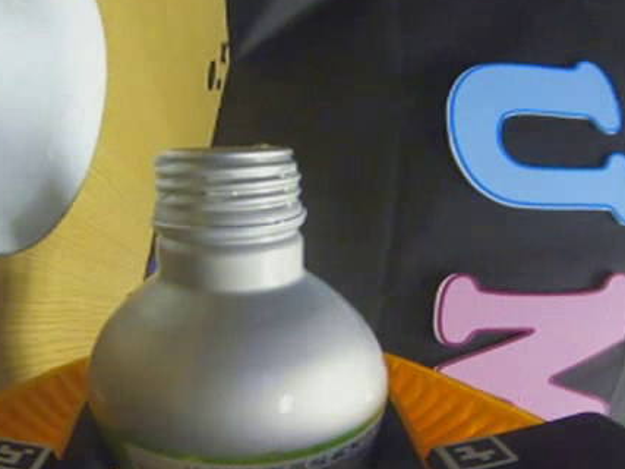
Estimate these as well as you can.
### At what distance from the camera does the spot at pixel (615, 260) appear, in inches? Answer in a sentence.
Measured from the camera, the spot at pixel (615, 260) is 26.7 in away.

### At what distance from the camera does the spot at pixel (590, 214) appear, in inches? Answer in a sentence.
Measured from the camera, the spot at pixel (590, 214) is 26.8 in away.

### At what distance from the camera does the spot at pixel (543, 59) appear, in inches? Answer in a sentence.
Measured from the camera, the spot at pixel (543, 59) is 29.3 in away.

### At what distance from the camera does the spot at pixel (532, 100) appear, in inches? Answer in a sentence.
Measured from the camera, the spot at pixel (532, 100) is 28.9 in away.

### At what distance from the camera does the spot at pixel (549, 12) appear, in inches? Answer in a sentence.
Measured from the camera, the spot at pixel (549, 12) is 28.5 in away.

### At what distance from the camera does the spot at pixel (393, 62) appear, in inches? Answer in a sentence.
Measured from the camera, the spot at pixel (393, 62) is 30.9 in away.

